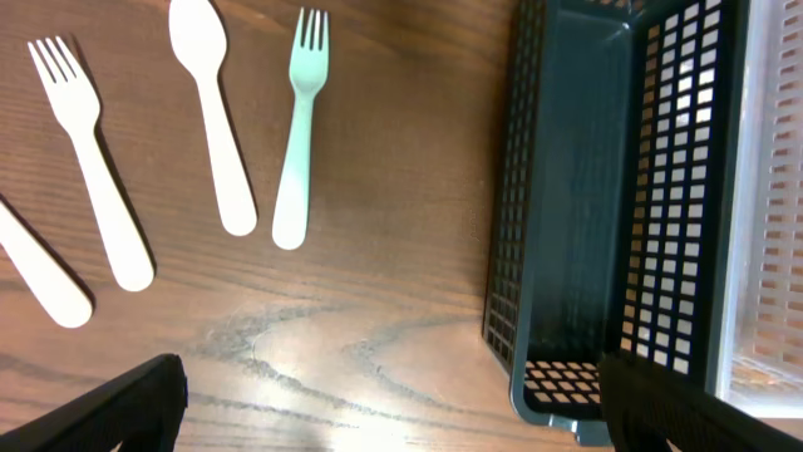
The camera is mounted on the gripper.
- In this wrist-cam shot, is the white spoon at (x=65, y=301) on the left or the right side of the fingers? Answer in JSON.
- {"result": "left"}
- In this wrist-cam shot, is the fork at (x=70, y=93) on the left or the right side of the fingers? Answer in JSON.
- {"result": "left"}
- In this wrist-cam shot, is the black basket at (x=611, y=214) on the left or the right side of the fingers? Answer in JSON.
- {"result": "right"}
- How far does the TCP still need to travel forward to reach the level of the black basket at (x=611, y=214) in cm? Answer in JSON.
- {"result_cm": 22}
